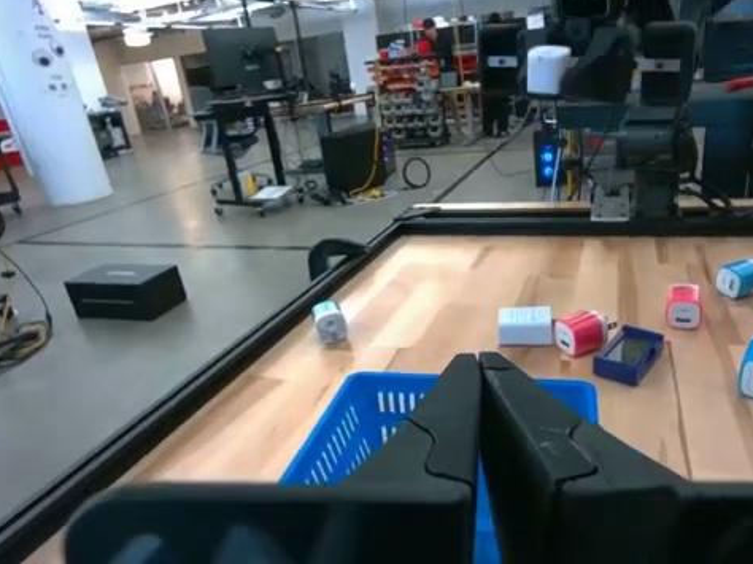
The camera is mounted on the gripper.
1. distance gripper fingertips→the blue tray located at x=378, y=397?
approximately 235 mm
